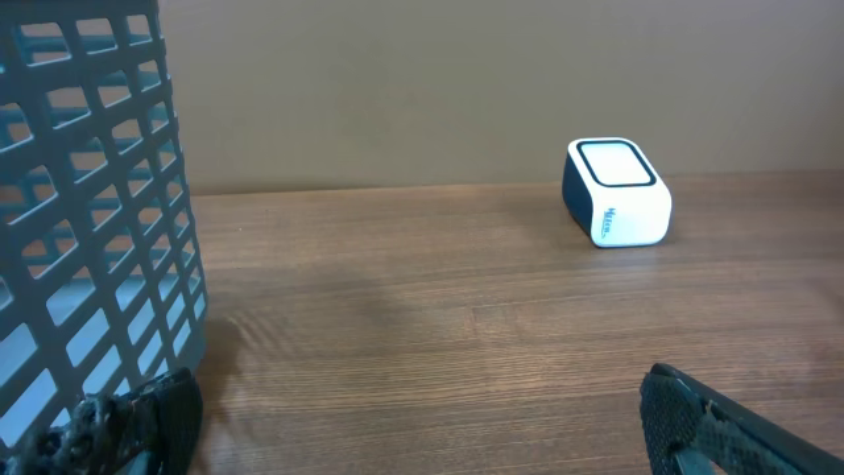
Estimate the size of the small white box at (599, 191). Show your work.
Physical span ≈ 12.0 cm
Edge pixels: (562, 191), (669, 191)
Span in pixels = 669 - 562 = 107 px
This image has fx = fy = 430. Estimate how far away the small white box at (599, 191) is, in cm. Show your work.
Depth = focal length · physical span / span in pixels = 430 · 12.0 / 107 = 48.2 cm
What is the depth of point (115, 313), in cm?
20.7
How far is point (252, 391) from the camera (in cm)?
30.8
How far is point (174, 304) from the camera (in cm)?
29.0
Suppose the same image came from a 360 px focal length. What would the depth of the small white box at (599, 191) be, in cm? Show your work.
Depth = focal length · physical span / span in pixels = 360 · 12.0 / 107 = 40.4 cm
